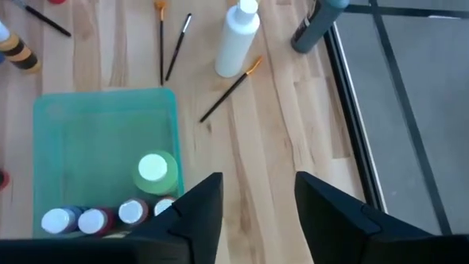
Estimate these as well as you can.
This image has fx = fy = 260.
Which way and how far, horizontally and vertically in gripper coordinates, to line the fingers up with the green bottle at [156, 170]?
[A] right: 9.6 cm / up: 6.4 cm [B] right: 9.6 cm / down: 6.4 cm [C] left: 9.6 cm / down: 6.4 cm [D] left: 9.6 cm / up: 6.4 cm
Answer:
[C] left: 9.6 cm / down: 6.4 cm
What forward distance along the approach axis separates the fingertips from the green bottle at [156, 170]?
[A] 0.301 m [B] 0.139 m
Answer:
[B] 0.139 m
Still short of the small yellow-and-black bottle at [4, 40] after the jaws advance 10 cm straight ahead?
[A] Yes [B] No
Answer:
[A] Yes
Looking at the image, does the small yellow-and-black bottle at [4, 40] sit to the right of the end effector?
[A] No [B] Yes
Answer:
[A] No
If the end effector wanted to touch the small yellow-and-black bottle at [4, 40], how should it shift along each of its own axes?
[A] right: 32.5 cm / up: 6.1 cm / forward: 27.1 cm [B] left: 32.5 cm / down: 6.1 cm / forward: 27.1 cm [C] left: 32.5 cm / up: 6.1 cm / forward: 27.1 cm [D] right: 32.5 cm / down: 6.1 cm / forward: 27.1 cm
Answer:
[C] left: 32.5 cm / up: 6.1 cm / forward: 27.1 cm
